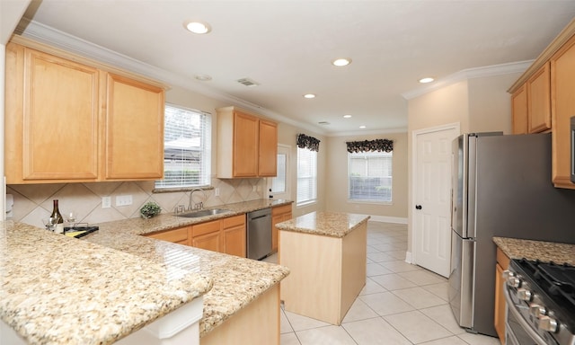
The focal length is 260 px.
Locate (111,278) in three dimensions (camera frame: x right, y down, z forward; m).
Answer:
(-0.45, 0.28, 0.68)

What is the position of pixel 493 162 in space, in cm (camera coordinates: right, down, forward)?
(166, -8, 212)

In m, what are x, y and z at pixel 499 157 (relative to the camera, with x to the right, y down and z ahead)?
(1.70, -0.12, 2.11)

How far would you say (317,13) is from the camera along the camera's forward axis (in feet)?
6.37

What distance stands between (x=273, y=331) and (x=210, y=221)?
1924 millimetres

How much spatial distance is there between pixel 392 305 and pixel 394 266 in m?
1.21

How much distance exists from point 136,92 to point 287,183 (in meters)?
3.83

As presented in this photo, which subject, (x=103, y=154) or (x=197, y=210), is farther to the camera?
(x=197, y=210)

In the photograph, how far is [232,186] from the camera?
423 centimetres

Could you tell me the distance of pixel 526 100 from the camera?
2.47 metres

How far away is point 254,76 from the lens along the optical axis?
10.7 ft

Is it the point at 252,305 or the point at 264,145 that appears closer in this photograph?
the point at 252,305

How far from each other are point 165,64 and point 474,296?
373cm

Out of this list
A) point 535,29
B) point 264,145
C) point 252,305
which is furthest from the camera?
point 264,145

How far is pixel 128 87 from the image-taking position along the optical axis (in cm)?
244

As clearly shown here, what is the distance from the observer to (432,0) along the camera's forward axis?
1794 mm

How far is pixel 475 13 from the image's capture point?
193 cm

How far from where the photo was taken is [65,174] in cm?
202

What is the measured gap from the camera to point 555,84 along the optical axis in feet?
6.23

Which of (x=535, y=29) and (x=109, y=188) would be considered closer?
(x=535, y=29)

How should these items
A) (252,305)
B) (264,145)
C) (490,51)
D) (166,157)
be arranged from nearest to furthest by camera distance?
(252,305), (490,51), (166,157), (264,145)

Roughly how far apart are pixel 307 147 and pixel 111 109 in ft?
15.5

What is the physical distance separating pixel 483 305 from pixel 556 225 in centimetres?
83
